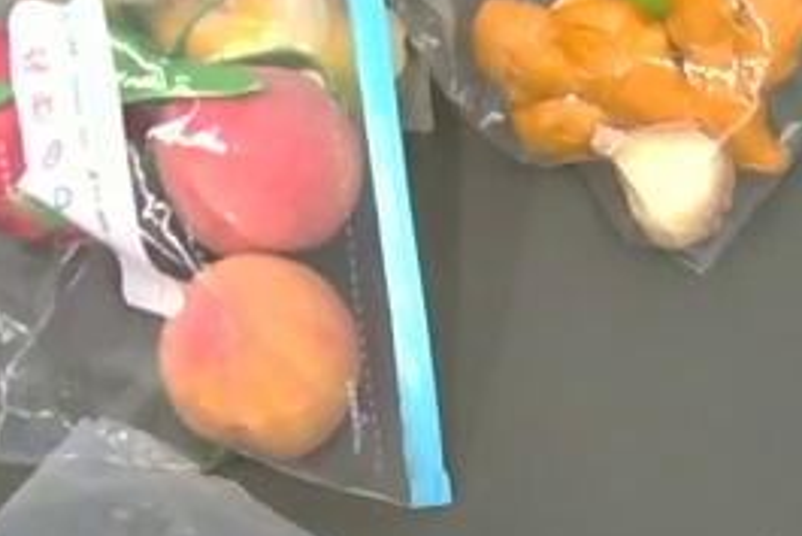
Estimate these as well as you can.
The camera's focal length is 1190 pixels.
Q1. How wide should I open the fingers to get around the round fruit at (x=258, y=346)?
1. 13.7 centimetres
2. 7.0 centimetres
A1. 2

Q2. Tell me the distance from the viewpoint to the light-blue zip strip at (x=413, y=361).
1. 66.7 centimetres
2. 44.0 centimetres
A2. 2

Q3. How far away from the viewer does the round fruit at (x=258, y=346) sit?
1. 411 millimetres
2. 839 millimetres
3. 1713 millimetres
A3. 1

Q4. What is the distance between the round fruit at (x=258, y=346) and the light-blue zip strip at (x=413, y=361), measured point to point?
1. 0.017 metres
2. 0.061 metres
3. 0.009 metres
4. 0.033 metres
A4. 2

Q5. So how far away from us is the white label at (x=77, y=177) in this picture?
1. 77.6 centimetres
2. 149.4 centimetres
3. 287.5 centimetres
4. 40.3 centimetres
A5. 4

